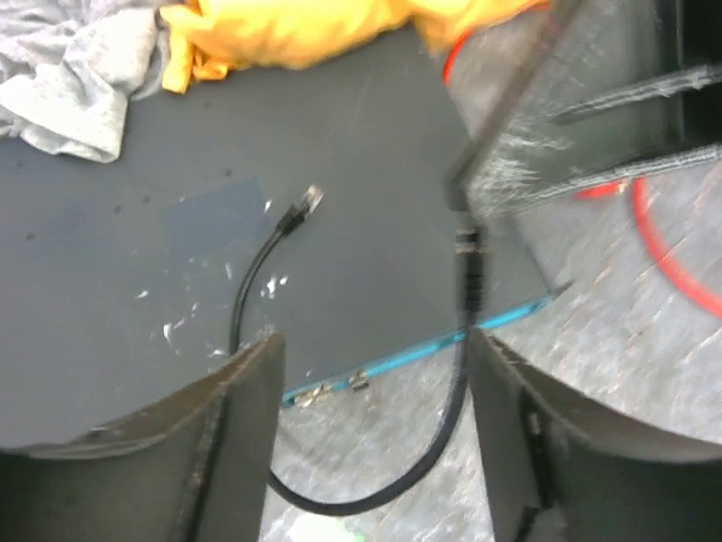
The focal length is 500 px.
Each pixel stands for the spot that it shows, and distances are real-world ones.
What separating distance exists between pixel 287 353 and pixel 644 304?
0.953 feet

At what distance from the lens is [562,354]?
1.259 feet

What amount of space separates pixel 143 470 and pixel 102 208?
388 mm

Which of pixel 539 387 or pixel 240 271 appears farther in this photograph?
pixel 240 271

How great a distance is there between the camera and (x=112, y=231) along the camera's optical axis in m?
0.392

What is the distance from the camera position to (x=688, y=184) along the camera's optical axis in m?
0.431

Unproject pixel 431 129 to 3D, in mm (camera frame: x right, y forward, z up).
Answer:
(59, 411, 118)

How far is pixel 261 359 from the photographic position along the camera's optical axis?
12.2cm

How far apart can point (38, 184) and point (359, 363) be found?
300mm

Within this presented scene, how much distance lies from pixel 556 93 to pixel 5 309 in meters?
0.404

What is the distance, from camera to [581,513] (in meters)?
0.066

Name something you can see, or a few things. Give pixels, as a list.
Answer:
- black cable (238,304)

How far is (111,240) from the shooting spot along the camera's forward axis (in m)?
0.390

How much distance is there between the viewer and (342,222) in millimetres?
386

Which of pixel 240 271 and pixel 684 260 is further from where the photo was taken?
pixel 684 260

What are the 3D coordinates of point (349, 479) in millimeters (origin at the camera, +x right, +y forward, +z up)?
(-8, 361, -154)

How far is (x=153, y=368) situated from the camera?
353mm
